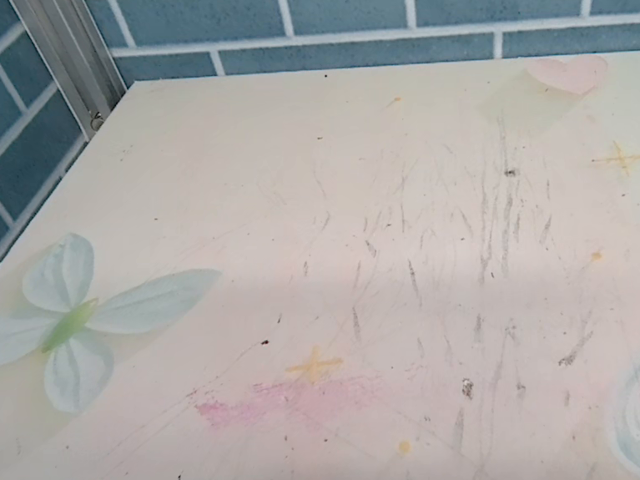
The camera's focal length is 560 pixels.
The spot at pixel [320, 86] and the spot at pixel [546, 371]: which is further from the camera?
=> the spot at pixel [320, 86]
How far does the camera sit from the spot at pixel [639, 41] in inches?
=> 15.3 inches
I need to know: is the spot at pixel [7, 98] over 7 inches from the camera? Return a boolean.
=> true
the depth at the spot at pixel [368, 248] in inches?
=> 11.2 inches
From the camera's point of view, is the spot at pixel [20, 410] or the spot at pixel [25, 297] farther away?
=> the spot at pixel [25, 297]
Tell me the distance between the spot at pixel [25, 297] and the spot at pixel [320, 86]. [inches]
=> 8.5 inches
